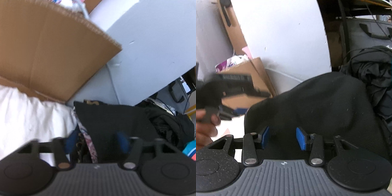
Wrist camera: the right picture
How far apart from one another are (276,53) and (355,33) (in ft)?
1.293

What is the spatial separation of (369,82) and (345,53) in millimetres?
241

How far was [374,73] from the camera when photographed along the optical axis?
222 millimetres

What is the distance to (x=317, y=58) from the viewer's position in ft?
1.088

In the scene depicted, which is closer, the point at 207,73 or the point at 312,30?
the point at 312,30

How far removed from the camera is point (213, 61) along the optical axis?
1.544ft

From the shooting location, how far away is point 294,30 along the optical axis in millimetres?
281

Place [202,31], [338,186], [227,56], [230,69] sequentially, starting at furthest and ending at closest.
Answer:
[227,56] > [202,31] > [230,69] > [338,186]

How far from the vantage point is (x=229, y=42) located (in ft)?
1.847

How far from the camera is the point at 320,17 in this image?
25.3 centimetres

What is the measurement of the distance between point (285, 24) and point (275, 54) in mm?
102

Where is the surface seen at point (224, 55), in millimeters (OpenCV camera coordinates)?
(-406, -261, 538)

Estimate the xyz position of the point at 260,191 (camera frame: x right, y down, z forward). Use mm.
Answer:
(-13, 40, 33)

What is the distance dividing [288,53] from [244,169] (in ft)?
1.073

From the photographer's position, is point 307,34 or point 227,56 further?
point 227,56

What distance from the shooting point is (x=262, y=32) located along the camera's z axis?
0.929ft

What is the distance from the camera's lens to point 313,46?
0.309 metres

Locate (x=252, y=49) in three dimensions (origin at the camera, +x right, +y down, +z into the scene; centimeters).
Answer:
(-13.0, -15.6, 31.5)

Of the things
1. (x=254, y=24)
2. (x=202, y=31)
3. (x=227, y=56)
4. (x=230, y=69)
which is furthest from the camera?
(x=227, y=56)

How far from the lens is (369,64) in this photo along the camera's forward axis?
238 millimetres

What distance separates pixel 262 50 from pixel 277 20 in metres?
0.108

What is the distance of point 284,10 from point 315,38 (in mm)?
124

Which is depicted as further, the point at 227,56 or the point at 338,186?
the point at 227,56
